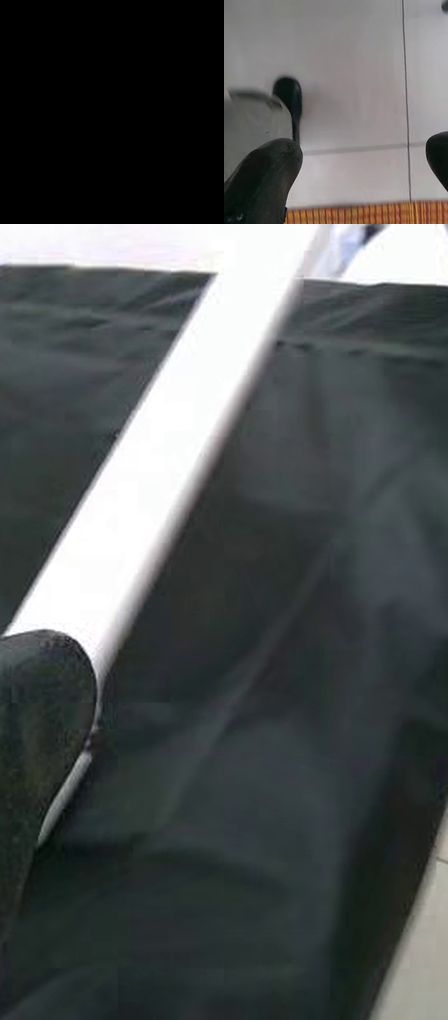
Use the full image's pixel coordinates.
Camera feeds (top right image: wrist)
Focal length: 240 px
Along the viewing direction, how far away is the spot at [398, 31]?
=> 58.9cm
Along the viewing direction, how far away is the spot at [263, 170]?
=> 7.0cm
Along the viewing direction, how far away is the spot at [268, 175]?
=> 7.0cm
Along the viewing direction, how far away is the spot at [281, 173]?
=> 7.8cm
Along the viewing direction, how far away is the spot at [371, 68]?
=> 60.8cm
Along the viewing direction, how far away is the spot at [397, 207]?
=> 60.8cm
